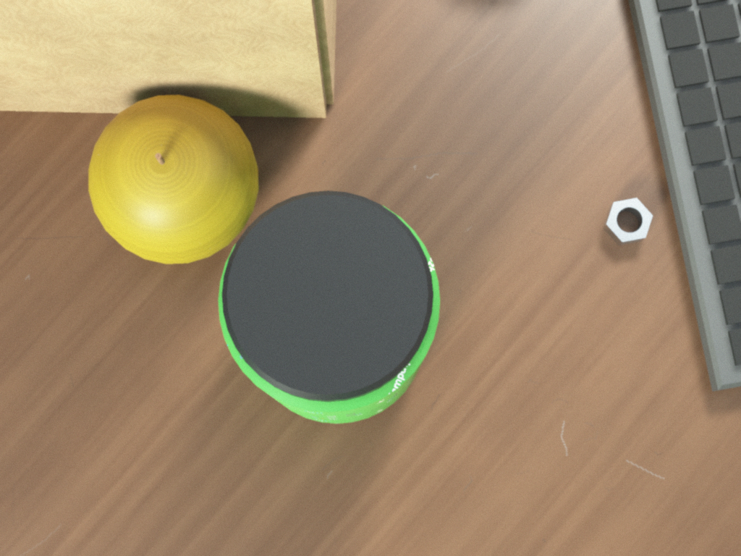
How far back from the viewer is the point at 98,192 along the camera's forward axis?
56.5 centimetres

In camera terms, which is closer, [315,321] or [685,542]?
[315,321]

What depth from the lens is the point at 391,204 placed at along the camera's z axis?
0.621 m

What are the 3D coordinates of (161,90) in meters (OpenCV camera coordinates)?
(-0.094, -0.085, 0.587)

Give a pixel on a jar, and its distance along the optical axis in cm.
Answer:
(330,305), 46.3 cm

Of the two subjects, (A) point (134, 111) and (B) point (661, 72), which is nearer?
(A) point (134, 111)

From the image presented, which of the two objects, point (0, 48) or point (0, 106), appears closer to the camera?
point (0, 48)

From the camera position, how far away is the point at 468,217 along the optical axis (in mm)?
620

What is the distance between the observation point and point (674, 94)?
0.614 metres

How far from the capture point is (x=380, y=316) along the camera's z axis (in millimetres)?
462

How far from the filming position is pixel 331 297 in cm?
46.3

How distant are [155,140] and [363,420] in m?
0.161

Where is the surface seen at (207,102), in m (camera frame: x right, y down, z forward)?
(-0.073, -0.079, 0.586)

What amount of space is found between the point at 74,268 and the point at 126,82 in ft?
0.319

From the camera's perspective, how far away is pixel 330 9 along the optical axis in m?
0.559

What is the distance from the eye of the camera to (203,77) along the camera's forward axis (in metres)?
0.565

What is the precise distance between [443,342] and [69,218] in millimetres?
187

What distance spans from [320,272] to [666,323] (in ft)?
0.712
